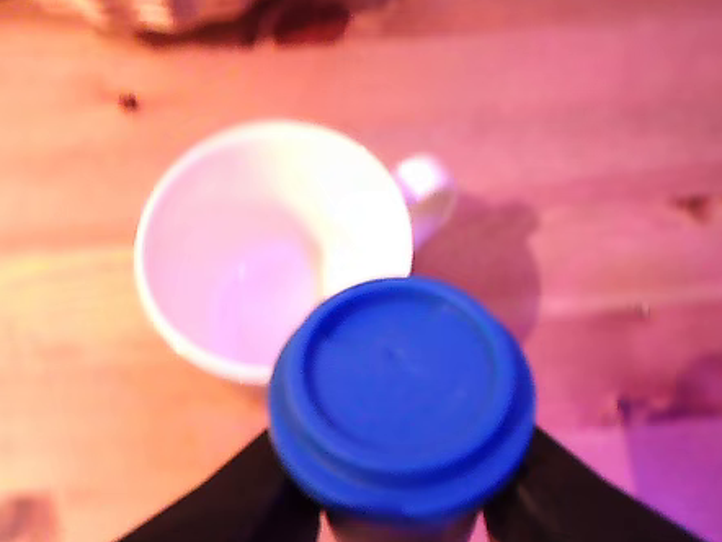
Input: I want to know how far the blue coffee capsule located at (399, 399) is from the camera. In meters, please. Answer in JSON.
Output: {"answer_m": 0.086}
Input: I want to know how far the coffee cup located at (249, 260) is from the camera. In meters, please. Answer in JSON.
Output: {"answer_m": 0.293}
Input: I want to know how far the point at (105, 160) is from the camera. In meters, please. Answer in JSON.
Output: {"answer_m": 0.320}
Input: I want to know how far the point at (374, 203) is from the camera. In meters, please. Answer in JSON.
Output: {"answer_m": 0.244}
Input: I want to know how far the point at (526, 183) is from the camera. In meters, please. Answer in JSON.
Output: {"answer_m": 0.322}
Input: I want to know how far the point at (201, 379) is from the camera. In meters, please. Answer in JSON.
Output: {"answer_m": 0.286}
